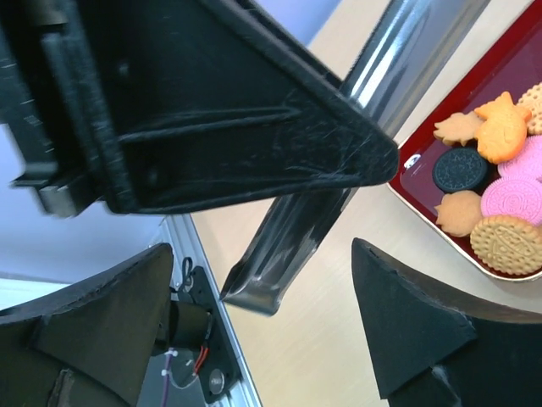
Depth reading at pixel (263, 56) (millimeters)?
84 mm.
Compute the depth of pixel (301, 262) in camera coordinates. Report lengths in millimeters.
132 mm.
Work out how far pixel (43, 287) is from the camera's viewpoint. Report lengths in millimeters.
611 mm.
